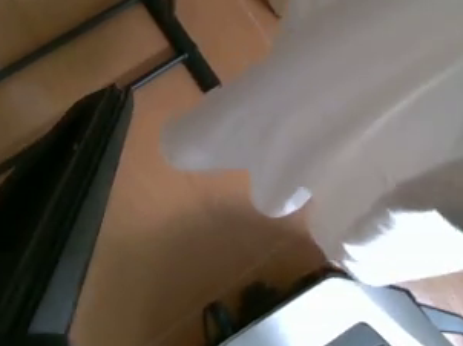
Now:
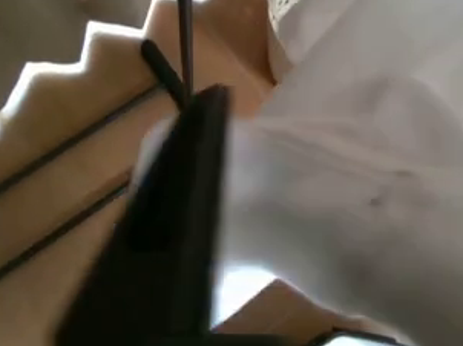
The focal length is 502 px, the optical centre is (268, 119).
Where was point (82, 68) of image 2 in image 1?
out of view
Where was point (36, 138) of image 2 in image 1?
out of view
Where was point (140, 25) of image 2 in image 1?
out of view
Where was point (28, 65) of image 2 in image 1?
out of view
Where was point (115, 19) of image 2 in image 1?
out of view
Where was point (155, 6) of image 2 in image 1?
out of view
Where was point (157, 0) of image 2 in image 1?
out of view
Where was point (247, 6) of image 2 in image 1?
out of view
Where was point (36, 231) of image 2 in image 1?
out of view
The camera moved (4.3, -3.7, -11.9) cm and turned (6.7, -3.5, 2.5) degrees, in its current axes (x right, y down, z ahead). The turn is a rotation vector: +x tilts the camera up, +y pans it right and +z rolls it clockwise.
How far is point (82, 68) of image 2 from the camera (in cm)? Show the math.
Match in image 1: out of view, so can't triangulate
Depth by eye ≈ 126.4 cm
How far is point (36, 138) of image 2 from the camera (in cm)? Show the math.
Match in image 1: out of view, so can't triangulate
Depth by eye ≈ 119.5 cm
